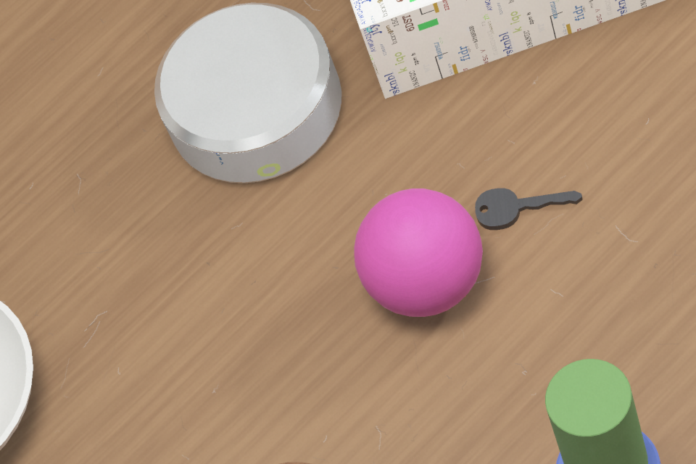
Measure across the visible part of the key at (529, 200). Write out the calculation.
Actual size ≈ 4.3 cm
Edge pixels: (476, 214), (568, 191)
Size in the image = √((568 - 476)² + (214 - 191)²) = 95 px
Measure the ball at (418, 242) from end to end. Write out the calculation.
Actual size ≈ 5.6 cm
Edge pixels: (418, 188), (418, 316)
Size in the image = 316 - 188 = 128 px
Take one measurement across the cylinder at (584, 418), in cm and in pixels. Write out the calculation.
Actual size ≈ 3.1 cm
Edge pixels: (553, 427), (634, 406)
Size in the image = √((634 - 553)² + (427 - 406)²) = 84 px
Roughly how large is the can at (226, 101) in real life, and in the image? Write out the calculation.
Actual size ≈ 8.3 cm
Edge pixels: (165, 126), (331, 59)
Size in the image = √((331 - 165)² + (126 - 59)²) = 179 px
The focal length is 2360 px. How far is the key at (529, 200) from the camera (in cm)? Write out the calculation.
Depth = focal length × actual size / size in the image = 2360 × 4.3 / 95 = 106.8 cm
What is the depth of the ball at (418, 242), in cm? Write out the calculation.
Depth = focal length × actual size / size in the image = 2360 × 5.6 / 128 = 103.2 cm
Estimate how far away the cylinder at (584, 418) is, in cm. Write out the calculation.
Depth = focal length × actual size / size in the image = 2360 × 3.1 / 84 = 87.1 cm
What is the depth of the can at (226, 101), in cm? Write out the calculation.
Depth = focal length × actual size / size in the image = 2360 × 8.3 / 179 = 109.4 cm
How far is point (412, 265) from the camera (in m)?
1.015
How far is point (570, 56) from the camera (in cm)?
111.4
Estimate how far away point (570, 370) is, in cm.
89.6
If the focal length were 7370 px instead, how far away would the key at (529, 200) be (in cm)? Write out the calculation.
Depth = focal length × actual size / size in the image = 7370 × 4.3 / 95 = 333.6 cm
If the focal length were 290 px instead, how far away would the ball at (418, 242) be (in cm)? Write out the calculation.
Depth = focal length × actual size / size in the image = 290 × 5.6 / 128 = 12.7 cm
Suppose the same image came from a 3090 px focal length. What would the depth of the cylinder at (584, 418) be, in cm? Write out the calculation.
Depth = focal length × actual size / size in the image = 3090 × 3.1 / 84 = 114.0 cm
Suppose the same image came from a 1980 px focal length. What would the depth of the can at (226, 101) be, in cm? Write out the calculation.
Depth = focal length × actual size / size in the image = 1980 × 8.3 / 179 = 91.8 cm
